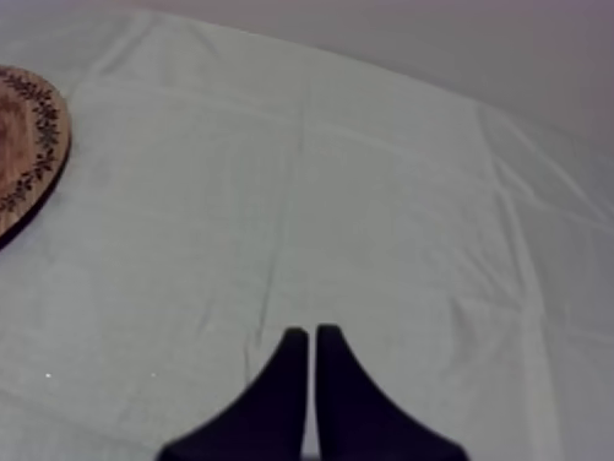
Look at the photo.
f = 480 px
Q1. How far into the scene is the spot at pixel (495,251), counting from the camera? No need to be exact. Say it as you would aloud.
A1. Forty centimetres.

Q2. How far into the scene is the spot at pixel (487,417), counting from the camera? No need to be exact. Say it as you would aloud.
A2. Twenty-eight centimetres.

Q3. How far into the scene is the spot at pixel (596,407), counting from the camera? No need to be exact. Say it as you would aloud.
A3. Thirty centimetres.

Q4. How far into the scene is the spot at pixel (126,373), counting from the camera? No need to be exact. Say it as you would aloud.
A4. Twenty-six centimetres.

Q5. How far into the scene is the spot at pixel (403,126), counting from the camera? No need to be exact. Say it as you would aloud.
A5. Fifty-one centimetres.

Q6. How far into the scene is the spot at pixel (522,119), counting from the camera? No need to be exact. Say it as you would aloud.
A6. Sixty-one centimetres.

